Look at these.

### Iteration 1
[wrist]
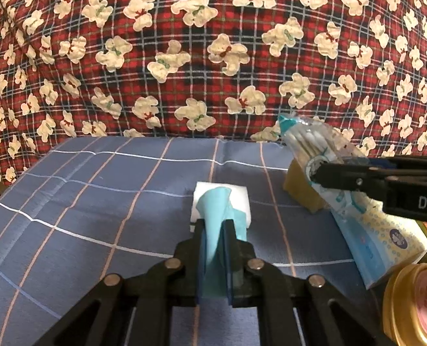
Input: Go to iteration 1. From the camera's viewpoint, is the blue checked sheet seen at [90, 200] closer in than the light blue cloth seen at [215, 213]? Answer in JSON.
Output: {"estimate": false}
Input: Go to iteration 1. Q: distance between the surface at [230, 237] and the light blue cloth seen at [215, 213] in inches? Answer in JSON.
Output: {"estimate_in": 0.7}

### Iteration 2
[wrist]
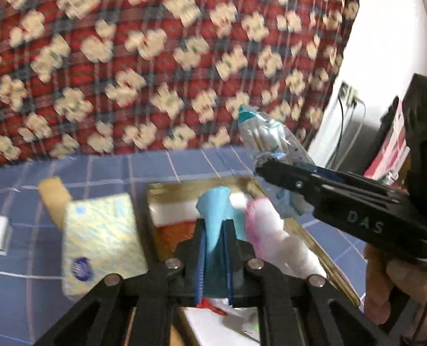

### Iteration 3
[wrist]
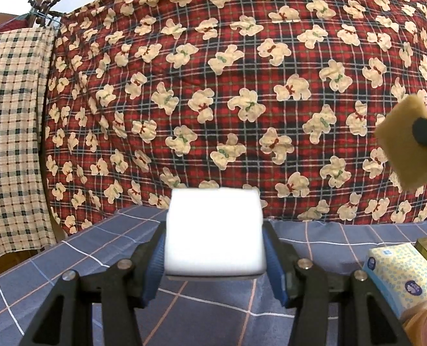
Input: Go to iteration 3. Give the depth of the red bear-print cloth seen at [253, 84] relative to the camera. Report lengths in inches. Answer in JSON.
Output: {"estimate_in": 14.8}
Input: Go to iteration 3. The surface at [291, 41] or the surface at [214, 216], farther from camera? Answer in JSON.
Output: {"estimate": "surface at [291, 41]"}
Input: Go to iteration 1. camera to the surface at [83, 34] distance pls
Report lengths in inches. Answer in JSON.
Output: {"estimate_in": 9.9}
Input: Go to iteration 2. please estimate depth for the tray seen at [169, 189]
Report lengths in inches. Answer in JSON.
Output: {"estimate_in": 11.5}
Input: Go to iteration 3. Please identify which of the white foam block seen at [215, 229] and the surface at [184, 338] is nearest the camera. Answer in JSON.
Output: {"estimate": "white foam block seen at [215, 229]"}
